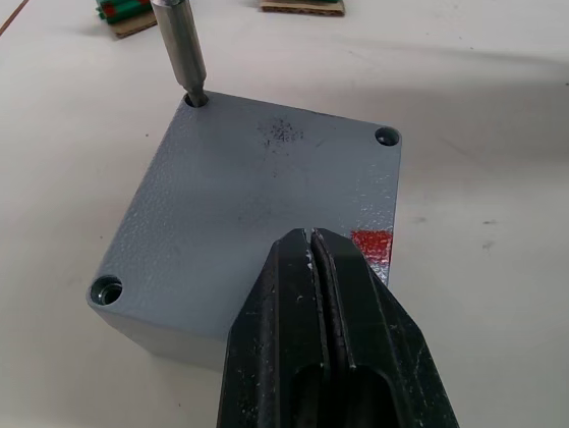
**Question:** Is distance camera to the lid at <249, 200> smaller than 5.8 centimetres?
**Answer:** no

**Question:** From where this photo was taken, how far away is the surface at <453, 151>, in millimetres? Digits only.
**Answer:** 192

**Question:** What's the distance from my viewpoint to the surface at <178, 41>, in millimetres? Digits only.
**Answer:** 105

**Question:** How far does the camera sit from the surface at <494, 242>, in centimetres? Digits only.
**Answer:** 16.9

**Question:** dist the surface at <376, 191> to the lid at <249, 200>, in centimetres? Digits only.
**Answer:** 3.5

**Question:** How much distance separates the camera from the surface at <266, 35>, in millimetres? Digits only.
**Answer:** 225

